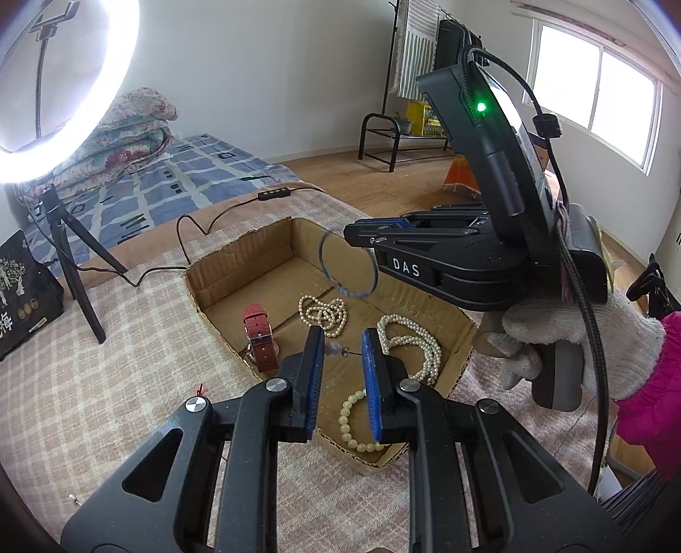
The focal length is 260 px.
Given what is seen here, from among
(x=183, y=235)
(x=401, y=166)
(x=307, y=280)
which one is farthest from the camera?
(x=401, y=166)

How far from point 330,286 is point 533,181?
0.264 meters

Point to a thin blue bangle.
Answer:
(349, 266)

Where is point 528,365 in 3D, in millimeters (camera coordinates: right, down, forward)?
(101, 52, 108)

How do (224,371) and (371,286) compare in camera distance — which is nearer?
(224,371)

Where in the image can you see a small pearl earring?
[336,350]

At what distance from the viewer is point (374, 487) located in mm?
153

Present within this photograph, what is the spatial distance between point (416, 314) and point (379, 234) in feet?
0.471

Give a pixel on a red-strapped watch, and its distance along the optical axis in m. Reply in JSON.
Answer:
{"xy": [258, 338], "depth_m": 0.193}

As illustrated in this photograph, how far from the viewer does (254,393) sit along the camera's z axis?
73mm

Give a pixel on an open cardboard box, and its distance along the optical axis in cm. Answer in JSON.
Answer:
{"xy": [460, 332], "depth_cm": 23.1}

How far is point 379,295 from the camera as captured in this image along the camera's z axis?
0.955 feet

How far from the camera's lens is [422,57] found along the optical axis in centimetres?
139.4

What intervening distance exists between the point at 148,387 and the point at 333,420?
0.185m

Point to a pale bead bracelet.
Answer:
(353, 421)

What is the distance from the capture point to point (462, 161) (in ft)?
4.396

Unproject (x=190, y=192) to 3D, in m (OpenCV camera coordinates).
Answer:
(-0.376, -0.190, 0.558)

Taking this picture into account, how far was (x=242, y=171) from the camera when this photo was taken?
68.4cm

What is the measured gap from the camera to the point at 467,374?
0.241m

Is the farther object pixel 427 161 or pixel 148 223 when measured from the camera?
pixel 427 161

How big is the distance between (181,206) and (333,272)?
412mm

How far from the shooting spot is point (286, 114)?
4.848ft
